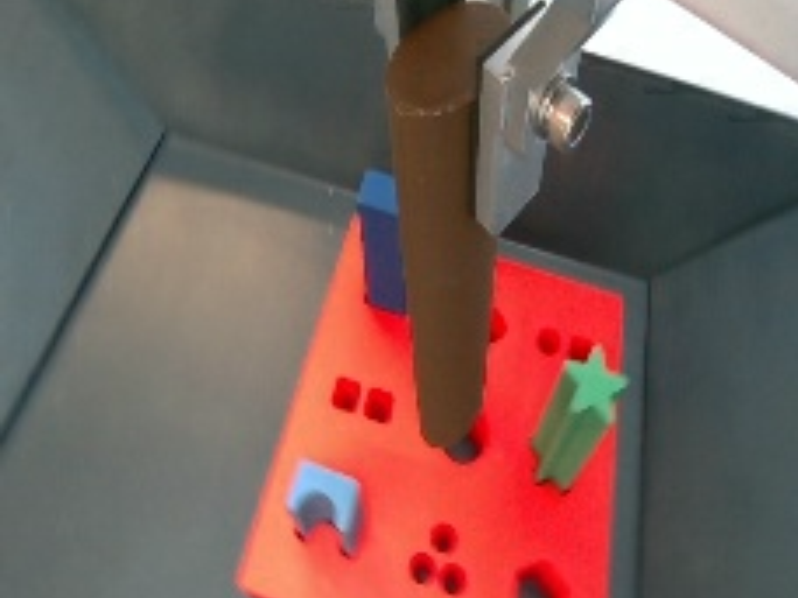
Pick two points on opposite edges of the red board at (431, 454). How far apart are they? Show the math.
Actual size ≈ 22.8 cm
Opposite edges: (293, 410), (610, 511)
Apparent size = √((610 − 293)² + (511 − 410)²) = 333 px
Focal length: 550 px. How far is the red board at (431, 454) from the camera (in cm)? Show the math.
Depth = focal length × actual size / apparent size = 550 × 22.8 / 333 = 37.7 cm
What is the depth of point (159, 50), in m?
0.497
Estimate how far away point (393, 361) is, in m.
0.411
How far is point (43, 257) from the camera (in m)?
0.456
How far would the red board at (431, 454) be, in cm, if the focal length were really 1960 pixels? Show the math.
Depth = focal length × actual size / apparent size = 1960 × 22.8 / 333 = 134.2 cm
